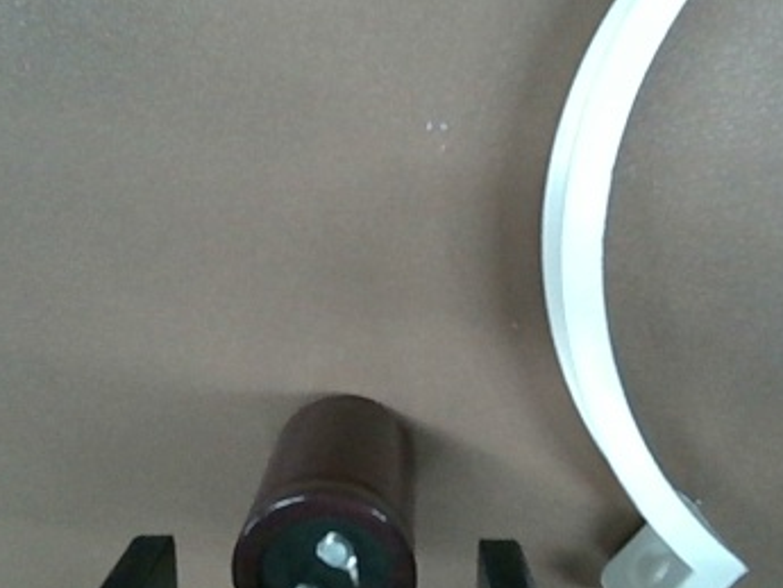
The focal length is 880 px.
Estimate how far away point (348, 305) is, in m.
0.179
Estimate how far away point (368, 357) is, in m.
0.181
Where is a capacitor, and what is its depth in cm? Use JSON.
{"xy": [323, 568], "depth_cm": 14.1}
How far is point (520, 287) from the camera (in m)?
0.176
